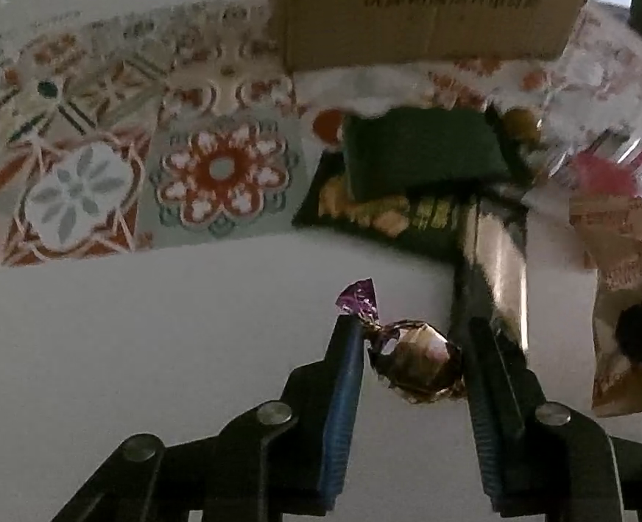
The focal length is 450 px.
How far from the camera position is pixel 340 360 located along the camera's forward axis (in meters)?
0.102

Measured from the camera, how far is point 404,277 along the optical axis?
19.8cm

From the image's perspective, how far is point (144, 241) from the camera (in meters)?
0.213

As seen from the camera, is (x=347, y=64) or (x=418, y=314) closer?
(x=418, y=314)

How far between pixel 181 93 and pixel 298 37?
0.287 feet

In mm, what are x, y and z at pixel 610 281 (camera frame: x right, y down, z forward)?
(97, 9, 131)

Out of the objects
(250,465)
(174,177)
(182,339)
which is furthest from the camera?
(174,177)

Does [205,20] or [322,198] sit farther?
[205,20]

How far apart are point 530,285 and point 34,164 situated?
0.301 metres

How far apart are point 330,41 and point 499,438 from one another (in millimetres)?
268

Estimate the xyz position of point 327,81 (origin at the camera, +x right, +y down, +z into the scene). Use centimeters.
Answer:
(0.2, -11.9, 28.6)

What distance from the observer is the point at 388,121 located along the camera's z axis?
221 mm

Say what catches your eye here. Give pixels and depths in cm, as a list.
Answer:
- patterned runner (71, 172): 24.4 cm
- white table (86, 377): 17.4 cm

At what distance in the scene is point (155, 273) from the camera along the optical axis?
0.203 m

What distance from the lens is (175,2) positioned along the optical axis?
0.378 metres

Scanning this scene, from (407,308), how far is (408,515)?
0.086m

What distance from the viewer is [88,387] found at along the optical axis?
0.561ft

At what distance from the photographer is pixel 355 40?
27.6 cm
